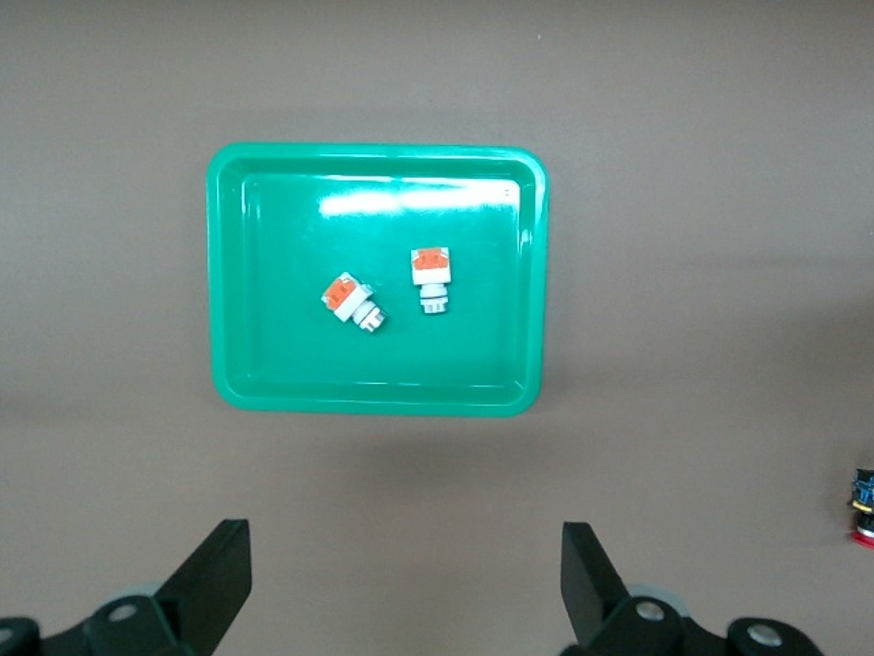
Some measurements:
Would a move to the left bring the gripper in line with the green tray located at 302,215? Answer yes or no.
Yes.
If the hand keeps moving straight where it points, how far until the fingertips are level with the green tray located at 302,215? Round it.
About 39 cm, forward only.
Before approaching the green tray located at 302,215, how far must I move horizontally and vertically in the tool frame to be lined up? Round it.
Shift 13 cm left and 15 cm up.
